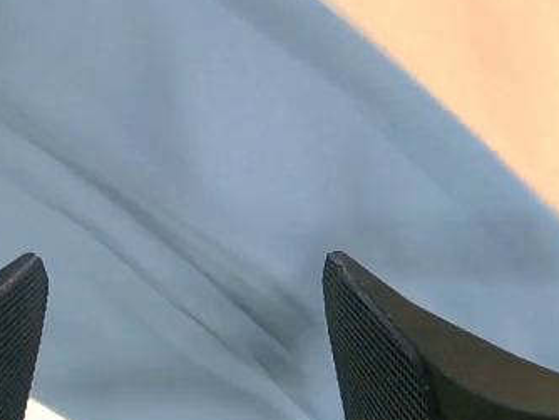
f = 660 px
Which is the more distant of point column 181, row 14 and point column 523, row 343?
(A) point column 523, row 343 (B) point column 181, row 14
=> A
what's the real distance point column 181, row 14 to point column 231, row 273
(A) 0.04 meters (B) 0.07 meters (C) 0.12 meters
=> C
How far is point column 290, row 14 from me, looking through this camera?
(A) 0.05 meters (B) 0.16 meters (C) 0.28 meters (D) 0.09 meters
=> C
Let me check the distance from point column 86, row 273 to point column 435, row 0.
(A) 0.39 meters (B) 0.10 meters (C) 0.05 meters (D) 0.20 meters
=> D
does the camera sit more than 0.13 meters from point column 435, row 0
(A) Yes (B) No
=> A
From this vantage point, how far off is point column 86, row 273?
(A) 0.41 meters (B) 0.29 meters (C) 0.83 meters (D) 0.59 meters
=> B
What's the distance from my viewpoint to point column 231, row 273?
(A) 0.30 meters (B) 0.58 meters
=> A
